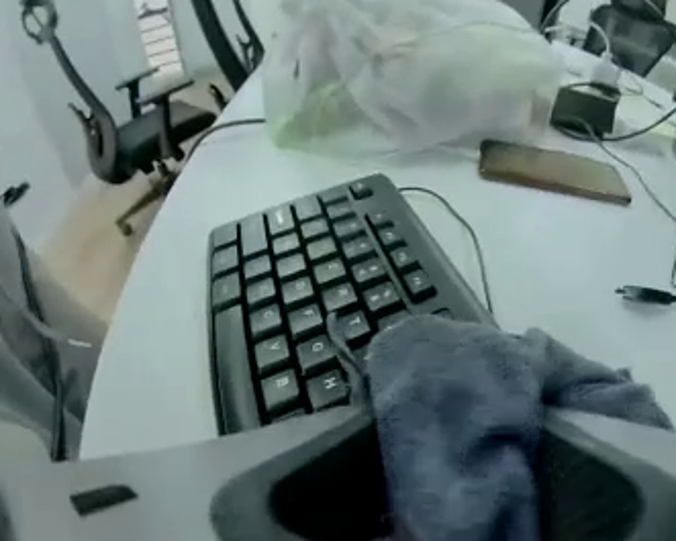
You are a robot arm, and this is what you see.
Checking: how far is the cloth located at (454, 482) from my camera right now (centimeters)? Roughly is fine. About 8 cm
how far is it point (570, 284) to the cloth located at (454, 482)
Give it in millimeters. About 151 mm
